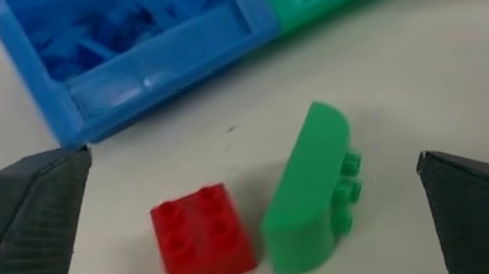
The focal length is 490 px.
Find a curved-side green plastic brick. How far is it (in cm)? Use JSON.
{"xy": [306, 189], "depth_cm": 17.6}
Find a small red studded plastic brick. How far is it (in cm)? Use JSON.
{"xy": [201, 238], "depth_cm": 18.3}
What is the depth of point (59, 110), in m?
0.219
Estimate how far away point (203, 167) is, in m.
0.234
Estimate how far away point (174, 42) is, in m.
0.233
